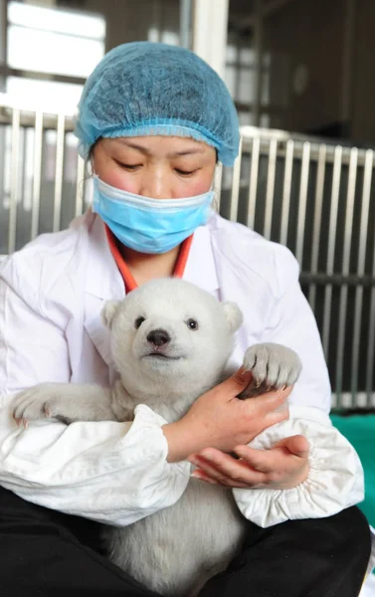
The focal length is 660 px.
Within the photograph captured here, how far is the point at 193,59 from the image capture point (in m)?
1.04

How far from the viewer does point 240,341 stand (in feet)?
3.58

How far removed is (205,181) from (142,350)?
1.17 feet

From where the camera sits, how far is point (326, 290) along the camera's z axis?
2.13 meters

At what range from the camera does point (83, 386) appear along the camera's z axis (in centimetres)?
92

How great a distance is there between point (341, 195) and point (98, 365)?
137cm

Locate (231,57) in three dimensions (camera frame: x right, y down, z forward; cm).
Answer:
(23, -127, 350)

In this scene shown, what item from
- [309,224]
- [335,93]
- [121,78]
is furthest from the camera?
[335,93]

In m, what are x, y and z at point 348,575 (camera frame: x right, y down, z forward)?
(0.20, 0.35, 0.83)

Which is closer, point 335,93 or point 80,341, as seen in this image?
point 80,341

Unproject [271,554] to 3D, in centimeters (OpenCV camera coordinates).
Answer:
(10, 32, 83)

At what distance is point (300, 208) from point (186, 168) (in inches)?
43.7

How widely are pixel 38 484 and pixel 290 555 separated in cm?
33

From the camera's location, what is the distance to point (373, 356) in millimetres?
2295

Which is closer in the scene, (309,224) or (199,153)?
(199,153)

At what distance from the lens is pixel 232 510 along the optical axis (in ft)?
2.96

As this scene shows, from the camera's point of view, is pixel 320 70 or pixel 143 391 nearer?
pixel 143 391

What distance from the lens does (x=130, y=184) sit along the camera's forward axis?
997mm

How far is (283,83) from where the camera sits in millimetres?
3812

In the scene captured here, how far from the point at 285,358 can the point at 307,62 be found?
3309 mm

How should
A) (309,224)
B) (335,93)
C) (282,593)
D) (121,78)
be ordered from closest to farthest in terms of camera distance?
(282,593) → (121,78) → (309,224) → (335,93)

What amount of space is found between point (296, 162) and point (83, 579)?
156 cm

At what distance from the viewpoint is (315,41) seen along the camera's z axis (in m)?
3.71
